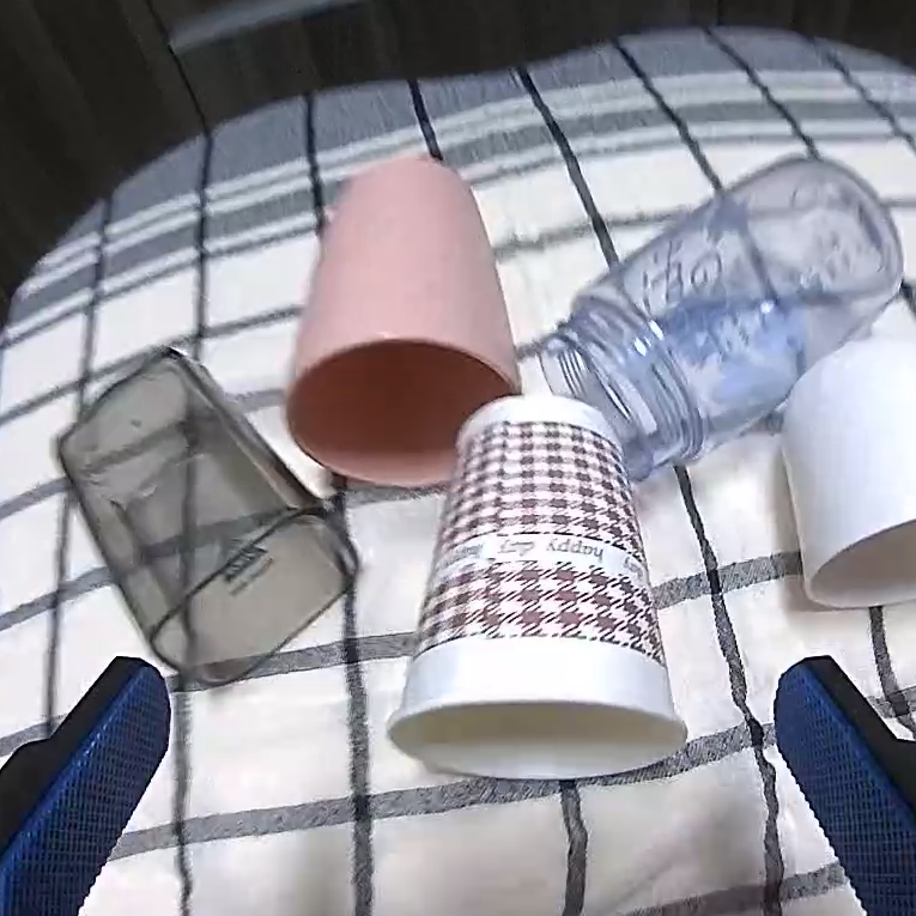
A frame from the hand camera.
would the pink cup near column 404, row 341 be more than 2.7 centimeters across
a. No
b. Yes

b

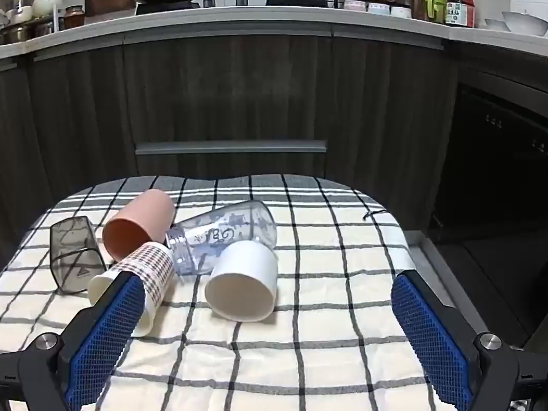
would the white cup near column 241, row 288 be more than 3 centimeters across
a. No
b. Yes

b

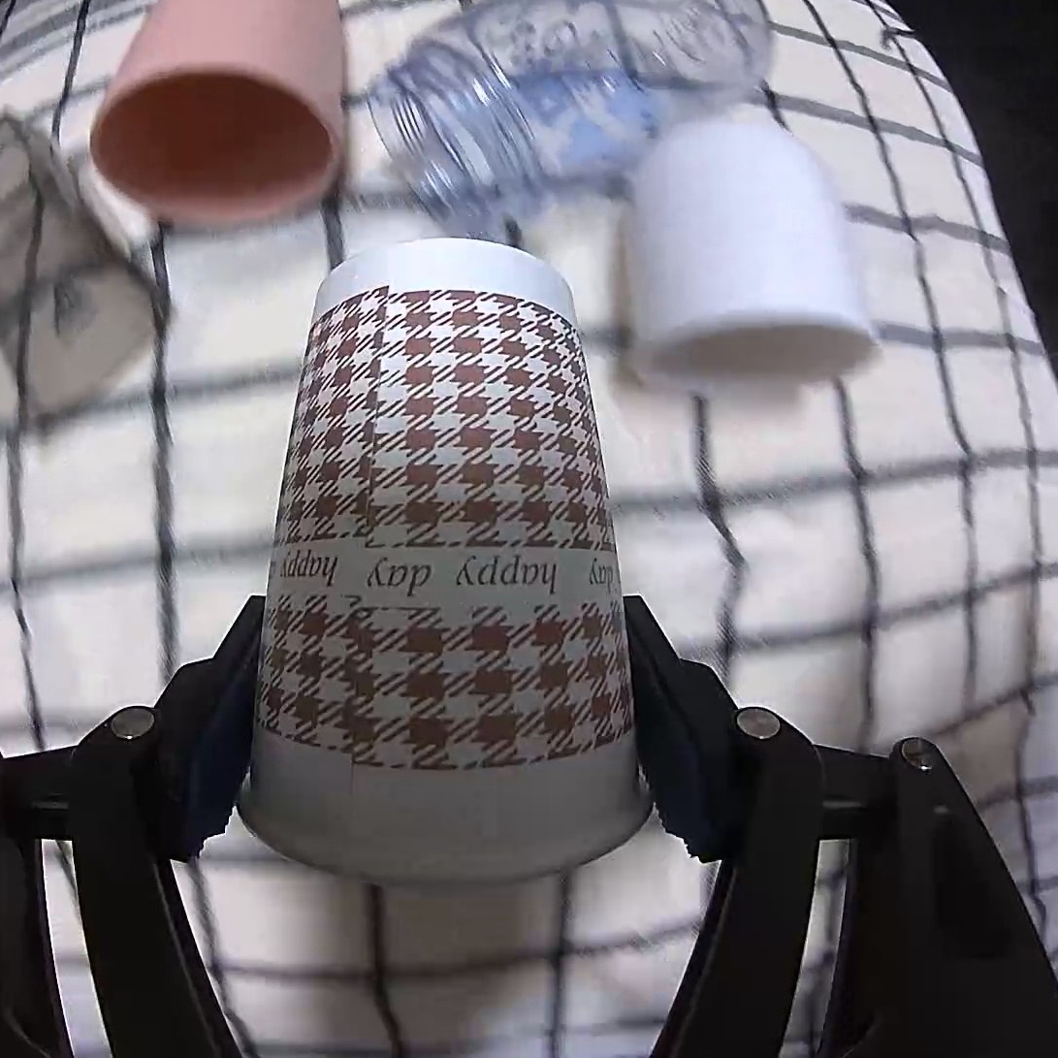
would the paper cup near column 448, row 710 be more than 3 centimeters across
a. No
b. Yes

b

